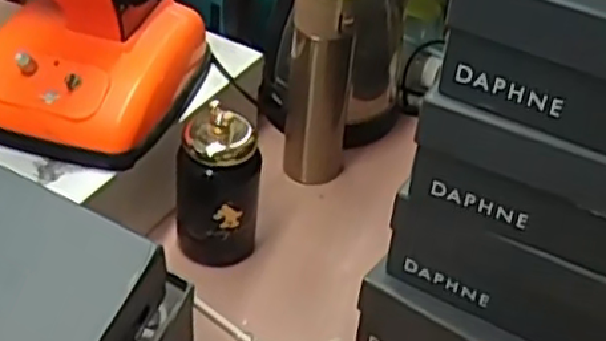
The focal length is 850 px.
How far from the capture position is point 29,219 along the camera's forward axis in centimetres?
60.4

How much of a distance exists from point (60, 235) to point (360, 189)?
0.41 m

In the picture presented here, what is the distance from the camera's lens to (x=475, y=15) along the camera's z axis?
1.738 ft

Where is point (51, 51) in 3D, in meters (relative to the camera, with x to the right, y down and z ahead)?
(-0.223, -0.106, 0.749)

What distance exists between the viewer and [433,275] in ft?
2.24

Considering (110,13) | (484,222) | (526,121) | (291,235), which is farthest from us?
(291,235)

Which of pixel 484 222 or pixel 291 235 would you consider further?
pixel 291 235

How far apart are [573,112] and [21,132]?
472 mm

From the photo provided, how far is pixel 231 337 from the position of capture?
76.6cm

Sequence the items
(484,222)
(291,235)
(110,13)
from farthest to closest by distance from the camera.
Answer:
(291,235), (110,13), (484,222)

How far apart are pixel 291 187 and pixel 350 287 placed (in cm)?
12.8

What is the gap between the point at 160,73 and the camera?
2.632 ft

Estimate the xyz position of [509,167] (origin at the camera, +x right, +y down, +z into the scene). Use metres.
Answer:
(0.142, -0.002, 0.579)

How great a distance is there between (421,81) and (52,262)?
58.8 centimetres

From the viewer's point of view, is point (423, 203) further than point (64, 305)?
Yes

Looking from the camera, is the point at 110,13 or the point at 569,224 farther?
the point at 110,13

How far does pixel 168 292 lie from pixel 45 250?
137 mm

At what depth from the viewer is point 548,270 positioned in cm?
61.9

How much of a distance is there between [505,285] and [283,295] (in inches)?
10.20

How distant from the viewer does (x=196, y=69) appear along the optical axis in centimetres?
86.4

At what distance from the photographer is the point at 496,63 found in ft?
1.79

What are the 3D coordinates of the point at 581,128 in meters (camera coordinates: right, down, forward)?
(0.177, -0.027, 0.537)

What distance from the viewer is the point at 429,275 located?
686 millimetres
